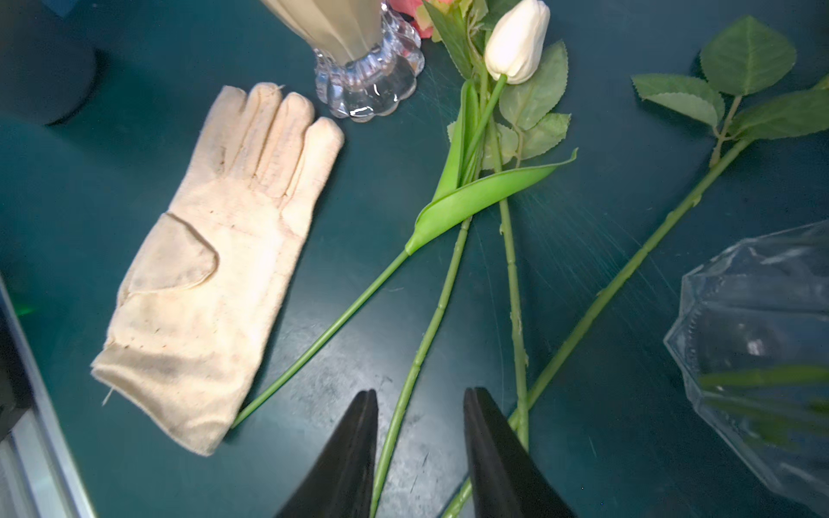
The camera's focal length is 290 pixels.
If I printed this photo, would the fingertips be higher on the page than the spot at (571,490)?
yes

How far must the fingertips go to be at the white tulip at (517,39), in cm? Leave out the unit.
19.9

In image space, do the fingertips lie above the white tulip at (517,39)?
no

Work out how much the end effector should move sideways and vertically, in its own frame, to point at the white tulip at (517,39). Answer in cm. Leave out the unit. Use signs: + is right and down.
[6.2, -11.4]

